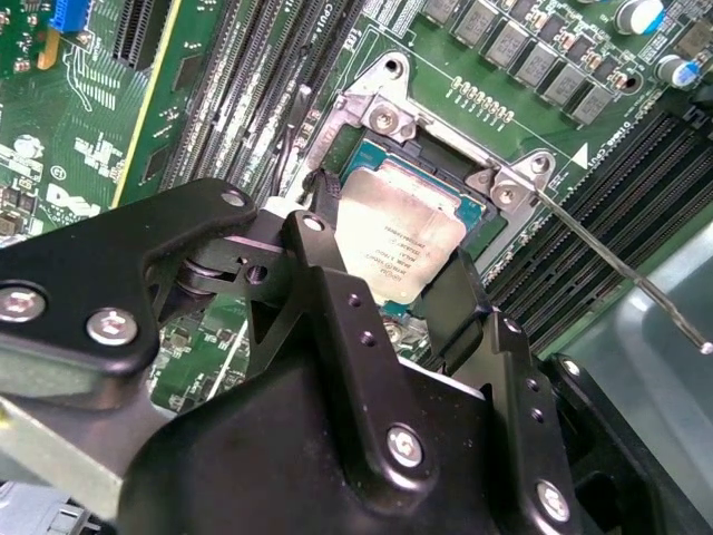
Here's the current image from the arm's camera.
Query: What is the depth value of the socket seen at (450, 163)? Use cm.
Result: around 14.3 cm
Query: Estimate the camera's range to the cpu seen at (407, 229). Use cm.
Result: around 14.8 cm
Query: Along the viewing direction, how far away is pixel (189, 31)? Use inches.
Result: around 4.2 in
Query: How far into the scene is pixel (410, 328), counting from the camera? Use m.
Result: around 0.176 m
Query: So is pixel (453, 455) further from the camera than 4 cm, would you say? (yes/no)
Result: yes
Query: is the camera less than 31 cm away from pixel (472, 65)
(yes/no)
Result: yes
